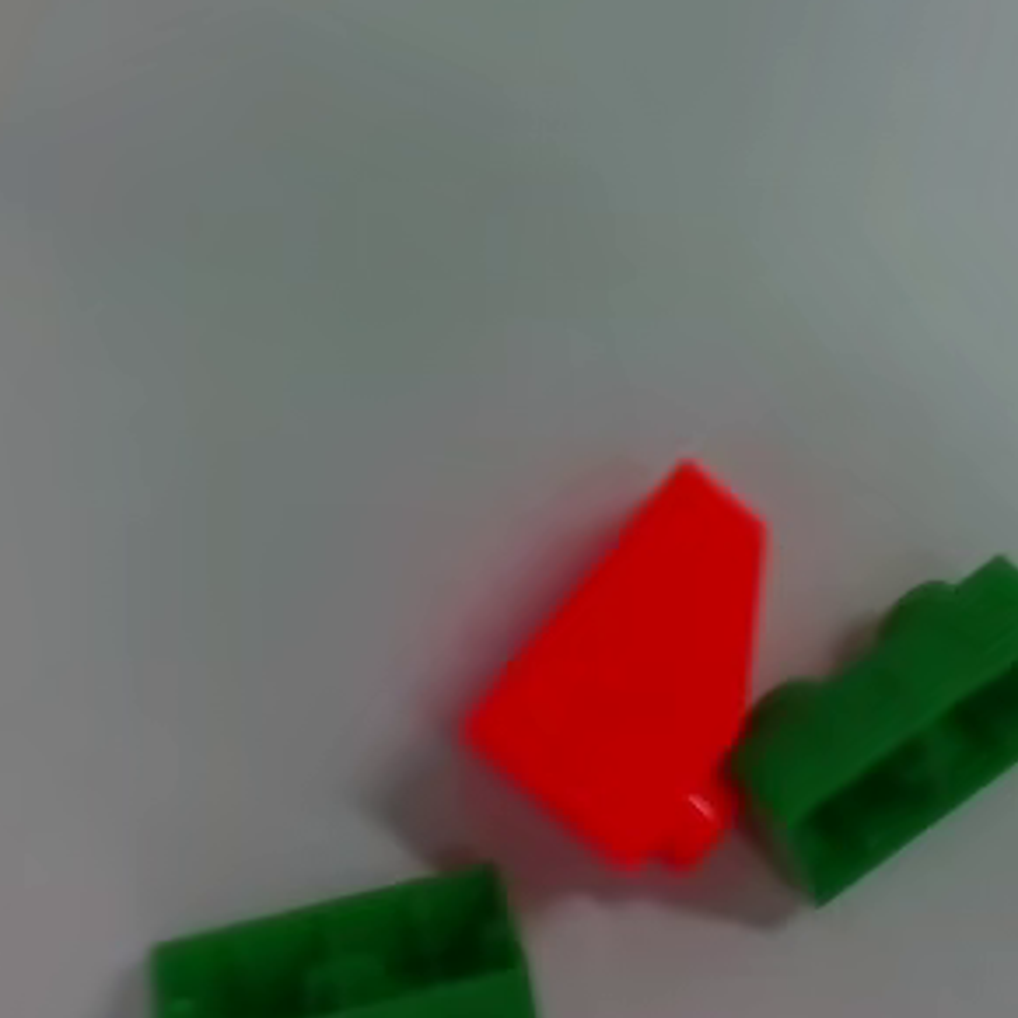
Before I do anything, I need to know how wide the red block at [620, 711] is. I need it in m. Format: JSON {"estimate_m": 0.018}
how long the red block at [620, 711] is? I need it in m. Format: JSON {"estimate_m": 0.027}
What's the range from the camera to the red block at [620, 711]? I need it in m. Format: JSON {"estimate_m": 0.181}
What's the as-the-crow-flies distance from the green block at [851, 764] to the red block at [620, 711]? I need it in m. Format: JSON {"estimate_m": 0.020}
